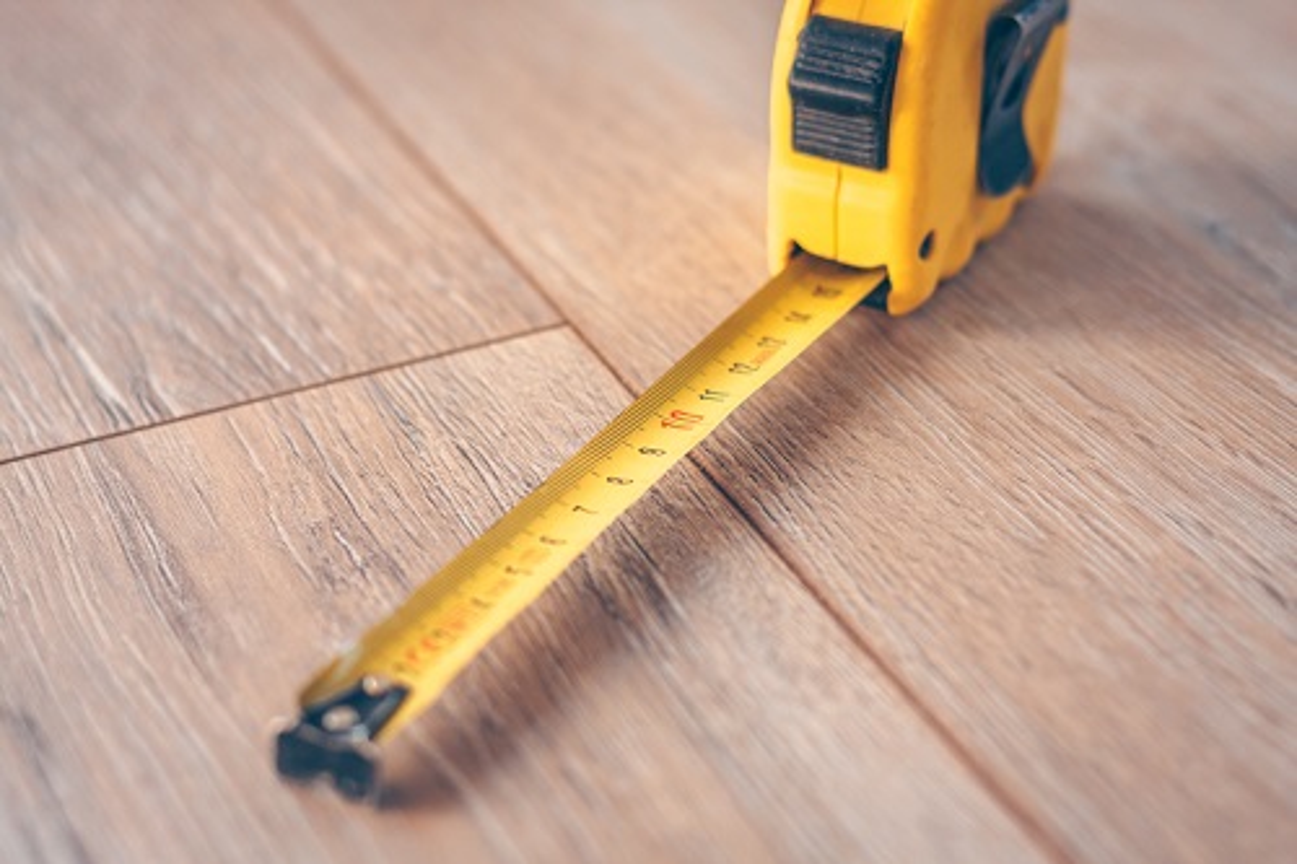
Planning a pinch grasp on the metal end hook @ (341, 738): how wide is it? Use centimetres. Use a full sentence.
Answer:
The metal end hook @ (341, 738) measures 1.7 centimetres across.
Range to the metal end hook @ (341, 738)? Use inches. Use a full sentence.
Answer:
Looking through the camera, the metal end hook @ (341, 738) is about 14.2 inches away.
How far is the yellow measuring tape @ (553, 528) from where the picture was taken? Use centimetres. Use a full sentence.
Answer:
Relative to the camera, the yellow measuring tape @ (553, 528) sits at a depth of 39.8 centimetres.
